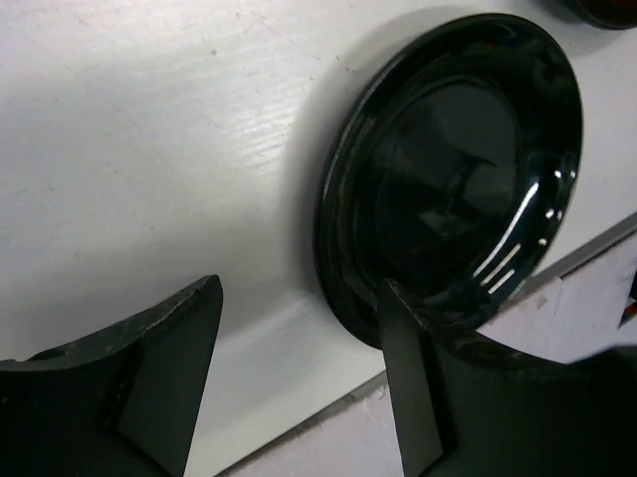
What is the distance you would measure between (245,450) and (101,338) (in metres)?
0.13

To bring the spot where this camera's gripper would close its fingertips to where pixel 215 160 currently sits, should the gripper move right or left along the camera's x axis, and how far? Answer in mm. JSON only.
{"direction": "left", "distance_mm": 27}

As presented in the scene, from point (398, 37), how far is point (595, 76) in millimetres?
130

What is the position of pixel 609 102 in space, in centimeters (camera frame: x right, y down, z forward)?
(16.7, -7.8, 21.6)

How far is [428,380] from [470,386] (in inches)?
0.97

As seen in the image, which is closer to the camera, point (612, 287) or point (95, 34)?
point (95, 34)

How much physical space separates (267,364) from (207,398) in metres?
0.03

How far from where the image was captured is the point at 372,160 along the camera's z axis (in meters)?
0.15

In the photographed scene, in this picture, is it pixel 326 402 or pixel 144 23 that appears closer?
pixel 144 23

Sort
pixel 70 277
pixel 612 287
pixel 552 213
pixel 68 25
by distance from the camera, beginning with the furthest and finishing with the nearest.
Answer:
pixel 612 287 → pixel 552 213 → pixel 70 277 → pixel 68 25

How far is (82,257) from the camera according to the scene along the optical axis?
0.12 m

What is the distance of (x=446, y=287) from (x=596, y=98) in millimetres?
133

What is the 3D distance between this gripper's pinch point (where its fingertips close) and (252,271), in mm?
19

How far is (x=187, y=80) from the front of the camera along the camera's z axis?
0.386 ft

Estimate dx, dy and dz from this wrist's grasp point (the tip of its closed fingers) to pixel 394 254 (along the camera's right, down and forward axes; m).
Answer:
(0.043, -0.011, 0.028)

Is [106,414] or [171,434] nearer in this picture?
[106,414]

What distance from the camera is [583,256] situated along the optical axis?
26.8cm

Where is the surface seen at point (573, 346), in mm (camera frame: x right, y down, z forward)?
(214, 85, 314)

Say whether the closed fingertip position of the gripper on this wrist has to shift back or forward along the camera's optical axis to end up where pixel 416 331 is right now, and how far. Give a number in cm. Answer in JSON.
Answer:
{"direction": "back", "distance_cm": 5.1}

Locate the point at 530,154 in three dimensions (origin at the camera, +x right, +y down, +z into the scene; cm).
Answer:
(10.8, -4.3, 19.1)

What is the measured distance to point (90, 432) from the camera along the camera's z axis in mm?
69

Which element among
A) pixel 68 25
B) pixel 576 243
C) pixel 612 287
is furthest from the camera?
pixel 612 287

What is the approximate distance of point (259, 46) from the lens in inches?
4.88

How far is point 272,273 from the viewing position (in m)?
0.16

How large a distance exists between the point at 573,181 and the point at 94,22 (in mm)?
215

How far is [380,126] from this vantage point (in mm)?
145

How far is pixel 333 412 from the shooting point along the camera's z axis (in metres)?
0.21
